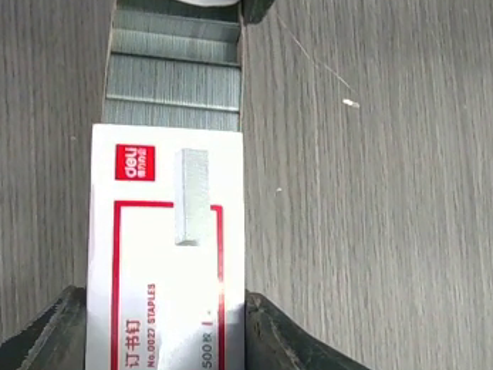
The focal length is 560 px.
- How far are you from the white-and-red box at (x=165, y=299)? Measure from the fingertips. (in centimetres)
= 1.9
